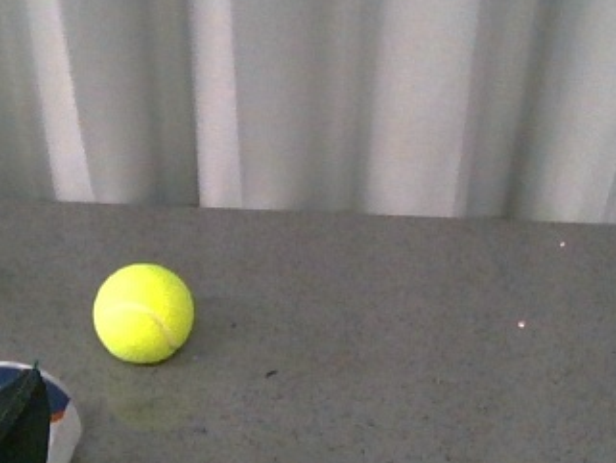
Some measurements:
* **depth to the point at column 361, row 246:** 68.2 centimetres
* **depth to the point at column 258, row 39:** 64.6 centimetres
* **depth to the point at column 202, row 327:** 56.9 centimetres
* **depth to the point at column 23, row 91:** 69.9 centimetres
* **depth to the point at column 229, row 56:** 65.6 centimetres
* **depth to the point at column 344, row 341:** 56.2 centimetres
